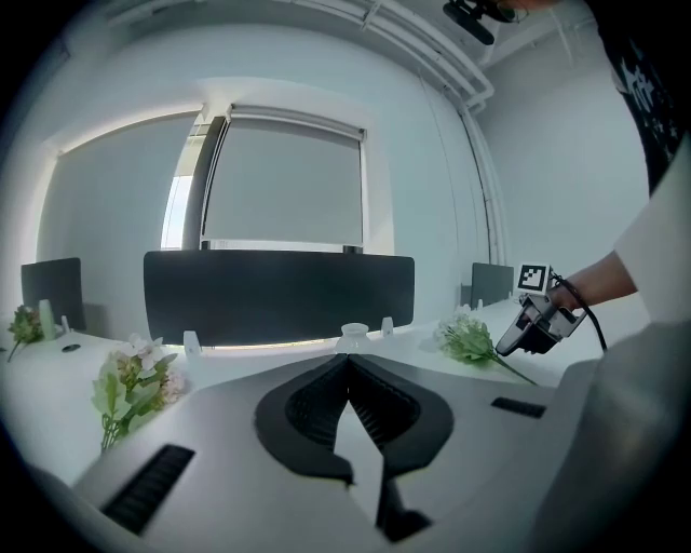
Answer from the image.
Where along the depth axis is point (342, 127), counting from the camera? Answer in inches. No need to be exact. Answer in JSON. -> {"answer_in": 28}
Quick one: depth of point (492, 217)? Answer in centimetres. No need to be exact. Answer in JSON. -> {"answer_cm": 102}
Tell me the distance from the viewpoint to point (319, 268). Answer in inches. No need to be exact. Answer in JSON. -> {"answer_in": 16}
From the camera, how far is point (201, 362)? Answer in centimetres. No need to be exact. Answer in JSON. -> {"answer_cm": 27}
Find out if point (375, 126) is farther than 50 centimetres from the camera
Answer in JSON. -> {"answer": true}
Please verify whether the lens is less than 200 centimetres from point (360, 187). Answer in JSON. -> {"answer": true}
